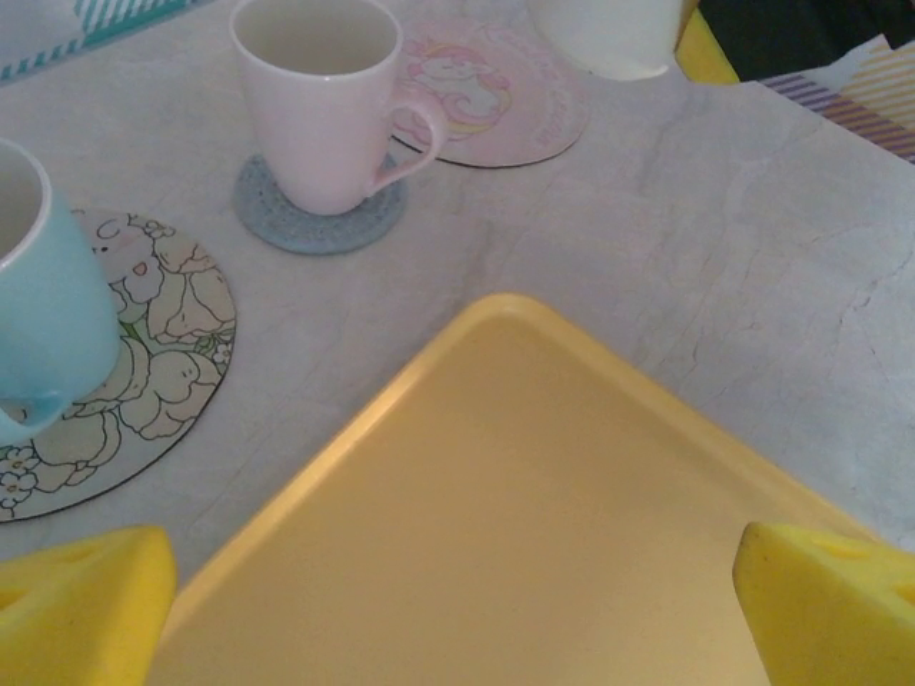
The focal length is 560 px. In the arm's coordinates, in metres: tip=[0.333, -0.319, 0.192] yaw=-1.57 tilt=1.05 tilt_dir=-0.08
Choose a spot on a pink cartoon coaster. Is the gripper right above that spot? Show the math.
Pink cartoon coaster: at (493, 93)
Going straight down, the gripper lands at: (400, 655)
Error right in the picture ≈ 0.057 m
Error up in the picture ≈ 0.381 m
Picture right, in the arm's axes = (cos(yaw), sin(yaw)) = (cos(-1.57), sin(-1.57)) = (0.001, -1.000)
Picture up, in the arm's axes = (-sin(yaw), cos(yaw)) = (1.000, 0.001)
Move = error right · picture right + error up · picture up = 0.057 · (0.001, -1.000) + 0.381 · (1.000, 0.001) = (0.381, -0.057) m
New position = tip + move = (0.333, -0.319) + (0.381, -0.057) = (0.714, -0.376) m
Distance to move = √(0.381² + (-0.057)²) = 0.385 m
Lined up (within 0.02 m)? 0.385 ≥ 0.02, so no
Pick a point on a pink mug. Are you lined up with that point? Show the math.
Pink mug: at (322, 107)
Going straight down, the gripper lands at: (400, 655)
Error right in the picture ≈ -0.050 m
Error up in the picture ≈ 0.216 m
Picture right, in the arm's axes = (cos(yaw), sin(yaw)) = (cos(-1.57), sin(-1.57)) = (0.001, -1.000)
Picture up, in the arm's axes = (-sin(yaw), cos(yaw)) = (1.000, 0.001)
Move = error right · picture right + error up · picture up = -0.050 · (0.001, -1.000) + 0.216 · (1.000, 0.001) = (0.216, 0.050) m
New position = tip + move = (0.333, -0.319) + (0.216, 0.050) = (0.549, -0.269) m
Distance to move = √(0.216² + 0.050²) = 0.222 m
Lined up (within 0.02 m)? 0.222 ≥ 0.02, so no
